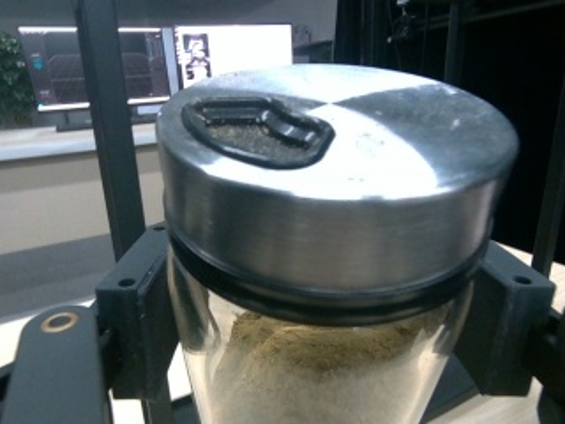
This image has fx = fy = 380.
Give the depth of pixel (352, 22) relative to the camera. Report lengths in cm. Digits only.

119.7

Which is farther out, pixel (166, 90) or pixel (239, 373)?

pixel (166, 90)

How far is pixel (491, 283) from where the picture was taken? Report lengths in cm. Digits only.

7.7

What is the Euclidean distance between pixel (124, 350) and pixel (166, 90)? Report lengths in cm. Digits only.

165.4

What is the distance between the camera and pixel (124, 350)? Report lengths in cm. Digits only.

7.5

